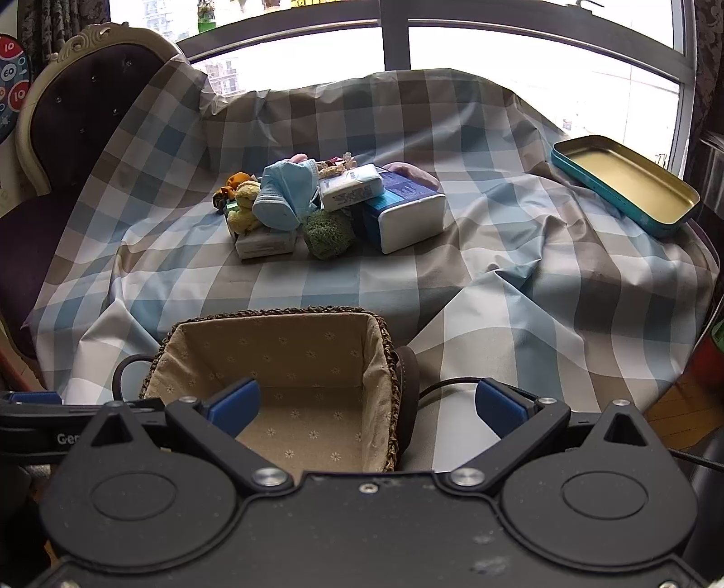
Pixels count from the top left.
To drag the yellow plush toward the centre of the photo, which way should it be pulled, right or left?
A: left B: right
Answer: B: right
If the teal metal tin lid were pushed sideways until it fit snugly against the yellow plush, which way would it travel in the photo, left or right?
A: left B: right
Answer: A: left
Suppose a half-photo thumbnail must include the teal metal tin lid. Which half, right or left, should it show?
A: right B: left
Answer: A: right
